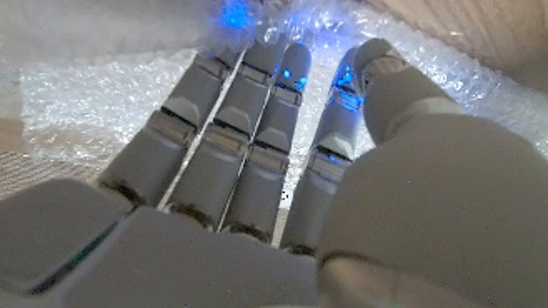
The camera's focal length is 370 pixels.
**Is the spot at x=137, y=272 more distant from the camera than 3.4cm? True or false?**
True

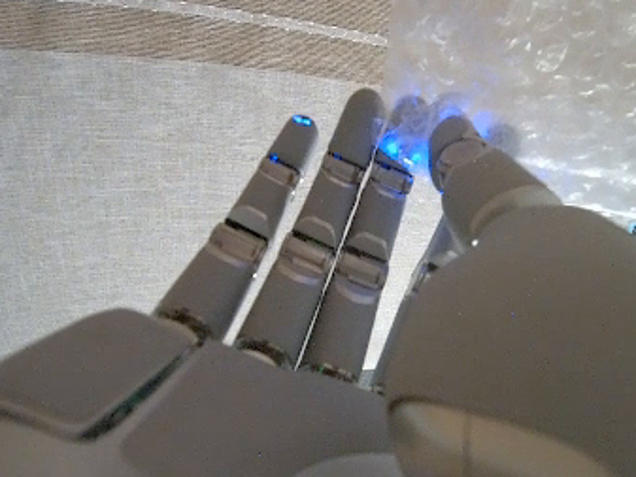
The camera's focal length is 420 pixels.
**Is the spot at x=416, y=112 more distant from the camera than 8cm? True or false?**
True

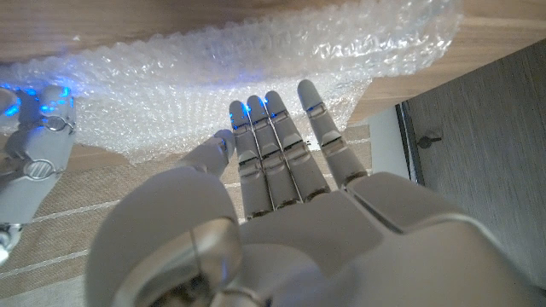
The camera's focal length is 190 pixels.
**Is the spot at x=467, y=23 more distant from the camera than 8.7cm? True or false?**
True

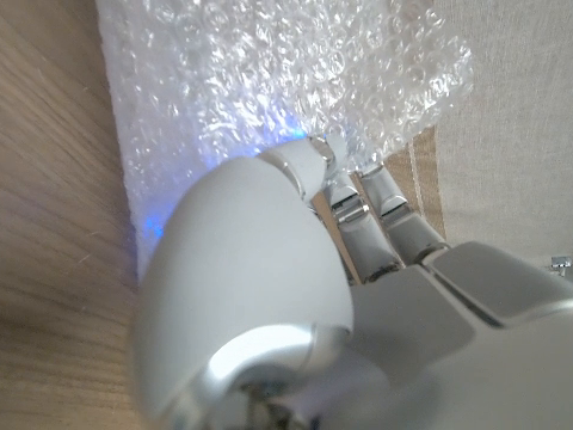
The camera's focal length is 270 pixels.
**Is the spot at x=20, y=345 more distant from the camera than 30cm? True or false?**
False

